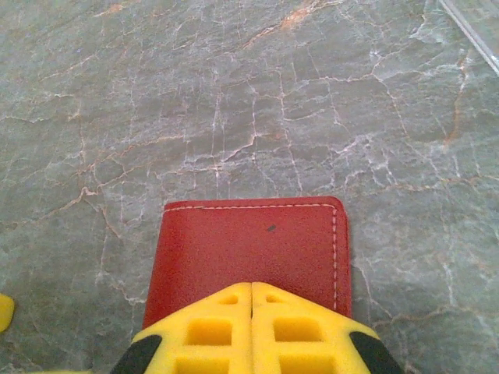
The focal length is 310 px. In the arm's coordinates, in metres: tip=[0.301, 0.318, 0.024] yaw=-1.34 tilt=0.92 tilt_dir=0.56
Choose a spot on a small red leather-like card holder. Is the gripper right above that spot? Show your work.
Small red leather-like card holder: at (249, 238)
Where the gripper would land: (268, 300)
Offset right in the image ≈ -0.004 m
Offset up in the image ≈ 0.021 m
Image right, in the arm's axes = (cos(yaw), sin(yaw)) = (cos(-1.34), sin(-1.34)) = (0.229, -0.973)
Image up, in the arm's axes = (-sin(yaw), cos(yaw)) = (0.973, 0.229)
Move = offset right × image right + offset up × image up = -0.004 × (0.229, -0.973) + 0.021 × (0.973, 0.229) = (0.020, 0.009) m
Goal = tip + move = (0.301, 0.318) + (0.020, 0.009) = (0.321, 0.327) m
Distance to move = √(0.020² + 0.009²) = 0.022 m
Lined up (within 0.02 m)? 0.022 ≥ 0.02, so no
